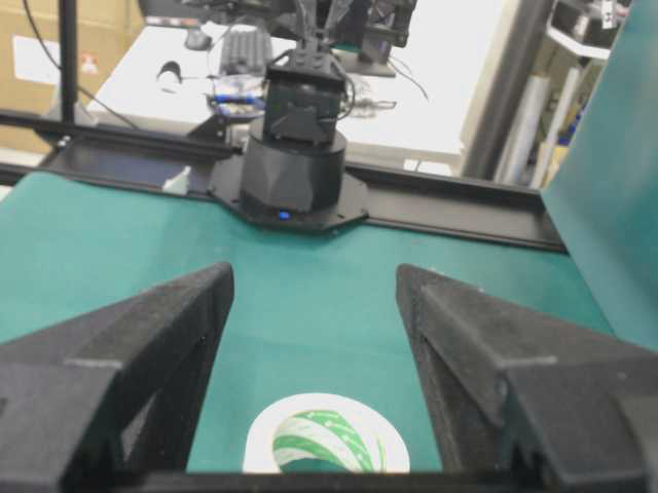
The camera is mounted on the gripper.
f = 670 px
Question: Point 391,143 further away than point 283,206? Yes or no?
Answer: yes

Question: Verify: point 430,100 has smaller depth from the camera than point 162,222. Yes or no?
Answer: no

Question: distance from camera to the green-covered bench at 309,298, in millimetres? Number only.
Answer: 655

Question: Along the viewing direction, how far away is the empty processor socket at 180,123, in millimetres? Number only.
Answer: no empty processor socket visible

